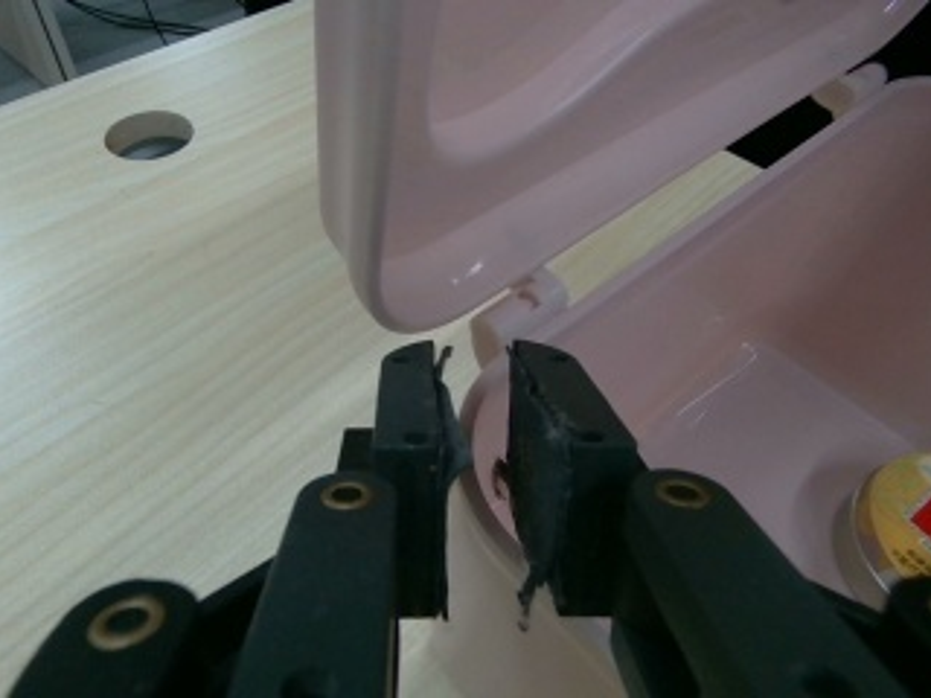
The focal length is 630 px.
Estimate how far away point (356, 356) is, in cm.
27.7
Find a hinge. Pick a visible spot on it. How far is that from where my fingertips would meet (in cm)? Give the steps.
Where the fingertips would meet: at (478, 391), depth ≈ 11.4 cm
Hinge: at (533, 301), depth ≈ 14.1 cm
Ahead = object depth - fingertip depth = 14.1 - 11.4 = 2.7 cm
Right of the fingertips ≈ 1.5 cm
Down from the fingertips ≈ -1.8 cm
Distance = √(ahead² + right² + down²) = √(2.7² + 1.5² + (-1.8)²) = 3.6 cm
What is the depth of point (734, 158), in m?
0.386
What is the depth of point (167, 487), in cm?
23.4
